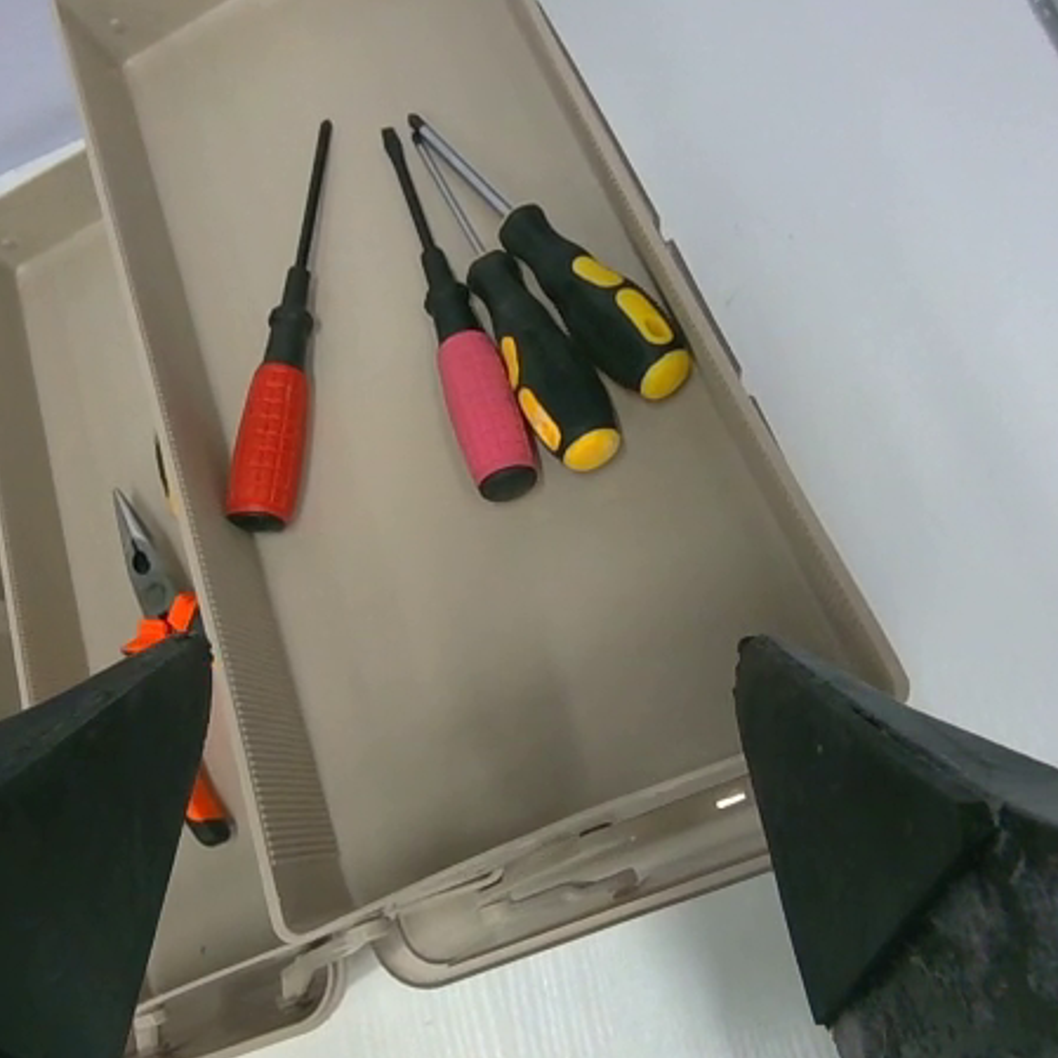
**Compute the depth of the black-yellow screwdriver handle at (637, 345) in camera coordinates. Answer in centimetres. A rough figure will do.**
about 27cm

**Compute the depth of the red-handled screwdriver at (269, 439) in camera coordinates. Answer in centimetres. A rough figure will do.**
about 30cm

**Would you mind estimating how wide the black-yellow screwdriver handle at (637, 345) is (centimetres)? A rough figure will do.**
about 2cm

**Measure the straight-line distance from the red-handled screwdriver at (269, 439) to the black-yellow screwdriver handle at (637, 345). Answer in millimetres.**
about 122mm

